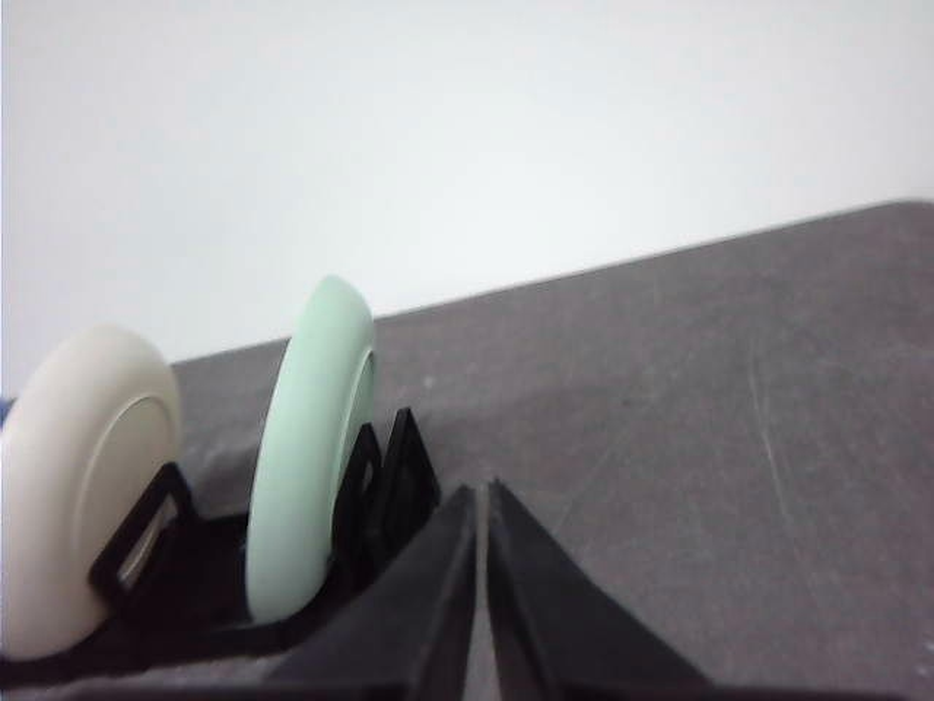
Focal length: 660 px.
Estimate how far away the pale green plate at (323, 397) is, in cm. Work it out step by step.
Physical span ≈ 17.6 cm
Opposite edges: (262, 621), (354, 289)
Apparent span = √((354 − 262)² + (621 − 289)²) = 345 px
Depth = focal length × physical span / apparent span = 660 × 17.6 / 345 = 33.7 cm
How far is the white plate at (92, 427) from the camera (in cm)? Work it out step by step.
Physical span ≈ 17.4 cm
Opposite edges: (90, 330), (90, 633)
Apparent span = 633 − 330 = 303 px
Depth = focal length × physical span / apparent span = 660 × 17.4 / 303 = 37.9 cm
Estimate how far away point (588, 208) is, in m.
0.739
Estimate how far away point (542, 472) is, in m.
0.468
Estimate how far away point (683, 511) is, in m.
0.402
